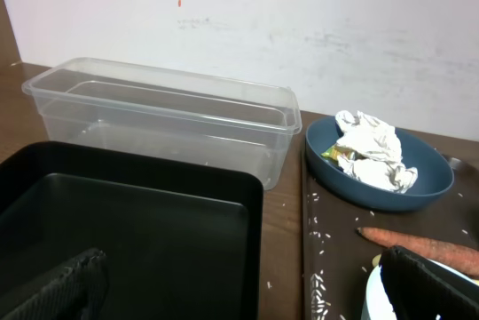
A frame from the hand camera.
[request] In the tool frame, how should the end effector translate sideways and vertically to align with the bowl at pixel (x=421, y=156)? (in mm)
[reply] 267 millimeters right, 112 millimeters down
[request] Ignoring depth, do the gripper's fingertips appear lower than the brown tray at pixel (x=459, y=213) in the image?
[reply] Yes
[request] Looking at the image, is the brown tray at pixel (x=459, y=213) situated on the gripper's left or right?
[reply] Right
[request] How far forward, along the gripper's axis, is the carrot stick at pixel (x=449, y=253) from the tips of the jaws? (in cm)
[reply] 15.1 centimeters
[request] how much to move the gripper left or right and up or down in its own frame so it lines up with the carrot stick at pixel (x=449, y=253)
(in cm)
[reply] 21.1 centimeters right, 14.2 centimeters down
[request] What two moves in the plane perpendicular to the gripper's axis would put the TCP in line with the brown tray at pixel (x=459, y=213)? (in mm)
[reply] 293 millimeters right, 163 millimeters down
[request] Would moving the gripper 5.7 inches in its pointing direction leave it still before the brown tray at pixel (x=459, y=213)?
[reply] Yes
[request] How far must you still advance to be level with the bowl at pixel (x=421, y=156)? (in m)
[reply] 0.318 meters
